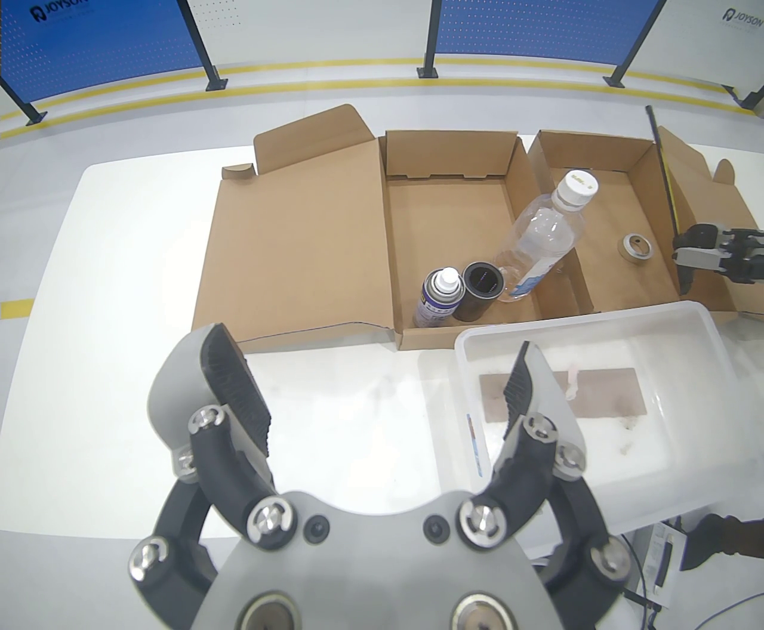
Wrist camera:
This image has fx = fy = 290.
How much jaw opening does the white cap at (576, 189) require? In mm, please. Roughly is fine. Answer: 35
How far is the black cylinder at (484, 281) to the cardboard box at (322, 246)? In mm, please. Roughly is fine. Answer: 210
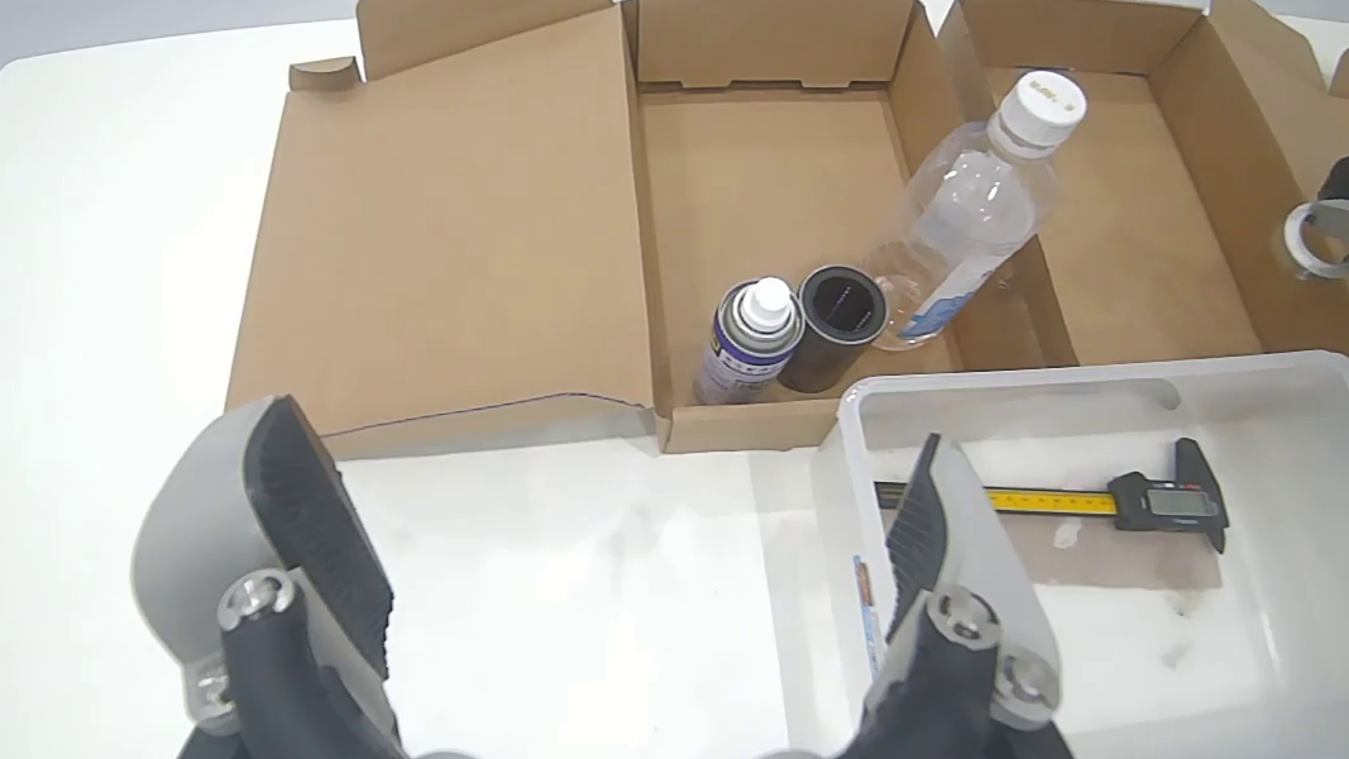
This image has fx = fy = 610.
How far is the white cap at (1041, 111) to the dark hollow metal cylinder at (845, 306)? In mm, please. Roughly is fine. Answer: 129
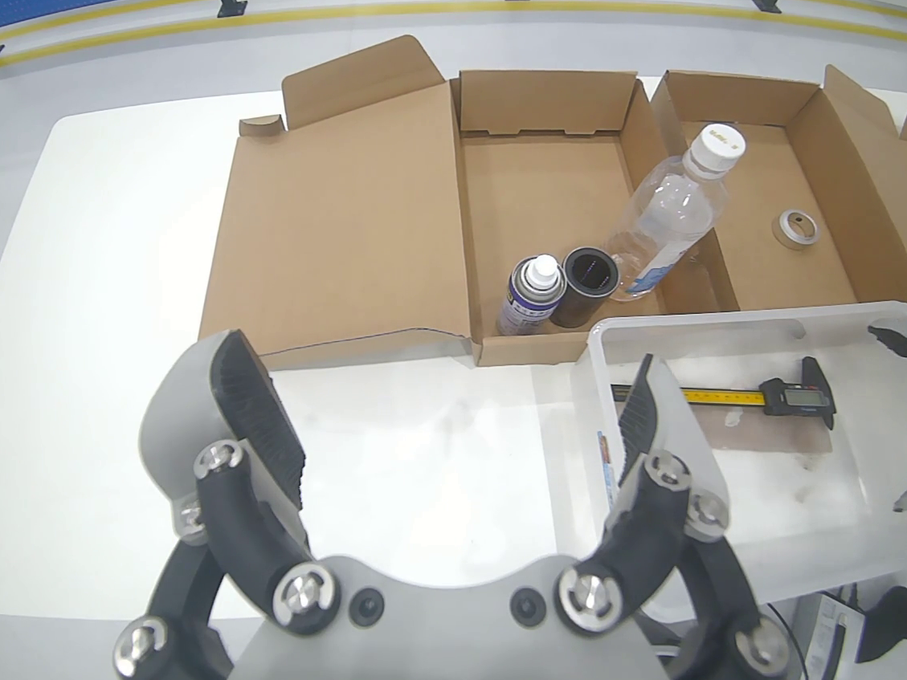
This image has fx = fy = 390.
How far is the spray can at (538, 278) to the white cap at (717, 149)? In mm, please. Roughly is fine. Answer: 138
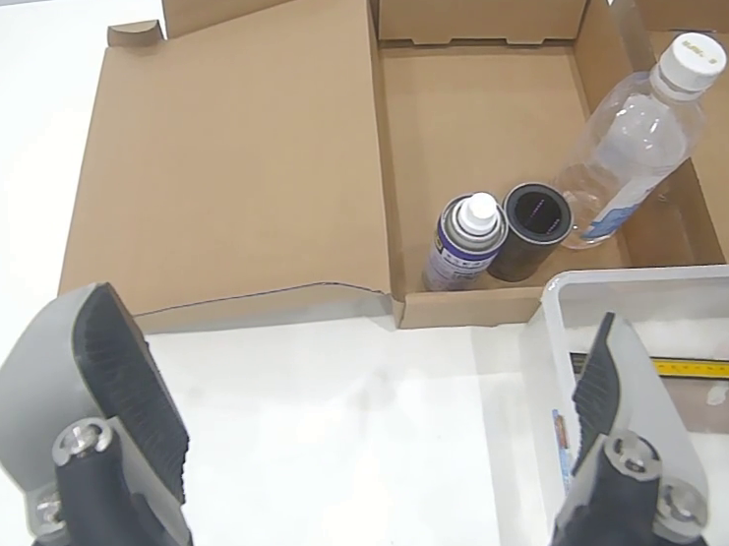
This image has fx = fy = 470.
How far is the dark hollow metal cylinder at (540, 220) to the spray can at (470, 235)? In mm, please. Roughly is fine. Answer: 81
